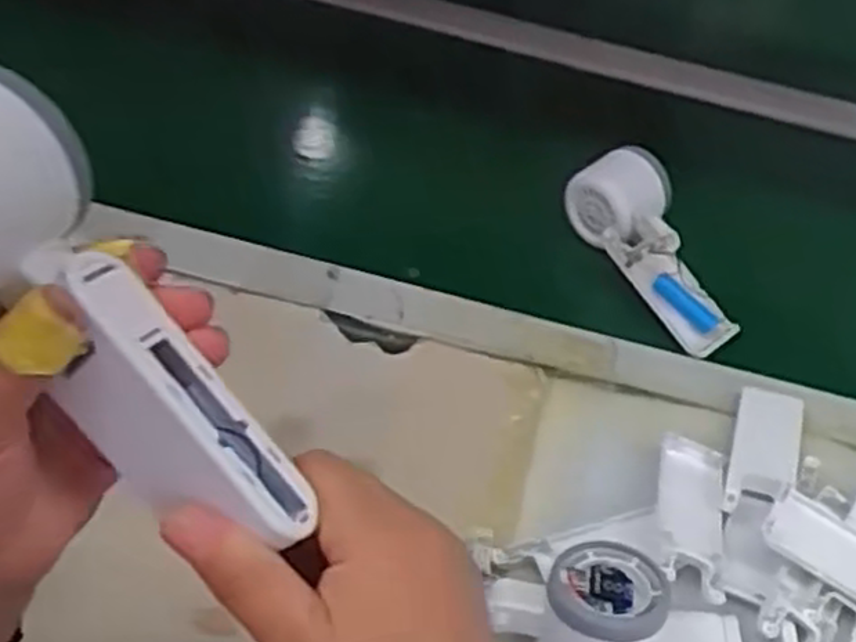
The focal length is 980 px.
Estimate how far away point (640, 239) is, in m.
0.65
